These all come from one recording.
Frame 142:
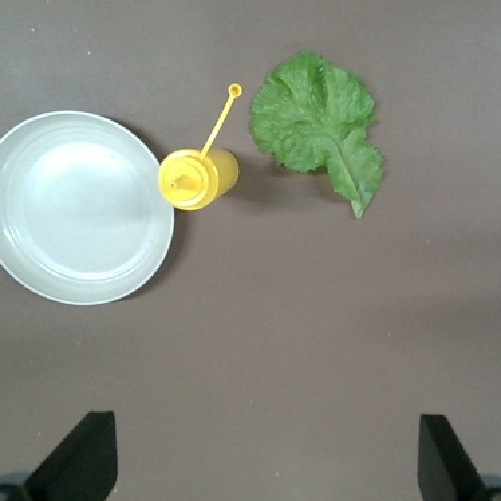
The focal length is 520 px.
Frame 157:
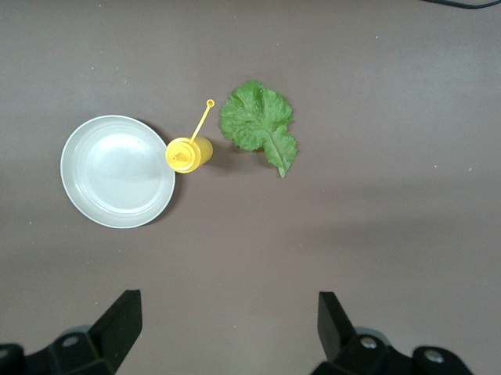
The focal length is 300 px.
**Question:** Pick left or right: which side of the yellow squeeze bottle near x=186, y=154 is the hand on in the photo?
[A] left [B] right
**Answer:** B

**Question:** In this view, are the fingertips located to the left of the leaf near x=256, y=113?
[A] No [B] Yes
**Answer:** B

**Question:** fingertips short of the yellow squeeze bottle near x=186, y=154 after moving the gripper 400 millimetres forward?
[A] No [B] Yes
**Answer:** A

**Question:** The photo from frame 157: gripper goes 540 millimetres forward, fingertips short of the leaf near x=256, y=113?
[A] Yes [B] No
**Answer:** B

